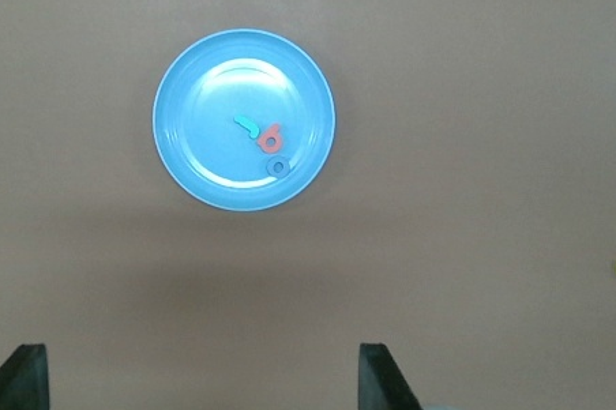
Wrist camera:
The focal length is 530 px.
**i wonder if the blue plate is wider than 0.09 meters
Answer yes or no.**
yes

